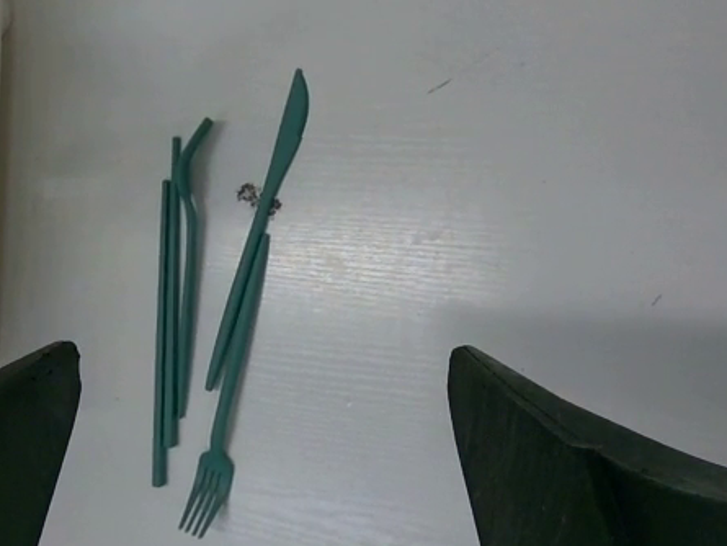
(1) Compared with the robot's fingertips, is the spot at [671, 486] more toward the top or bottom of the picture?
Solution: Bottom
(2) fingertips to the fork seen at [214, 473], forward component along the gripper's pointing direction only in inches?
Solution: Around 2.9 inches
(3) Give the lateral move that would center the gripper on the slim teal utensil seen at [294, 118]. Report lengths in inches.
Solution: Right by 0.4 inches
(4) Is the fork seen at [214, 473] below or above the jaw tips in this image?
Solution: Below
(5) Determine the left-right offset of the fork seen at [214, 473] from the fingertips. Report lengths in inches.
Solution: Left by 1.4 inches
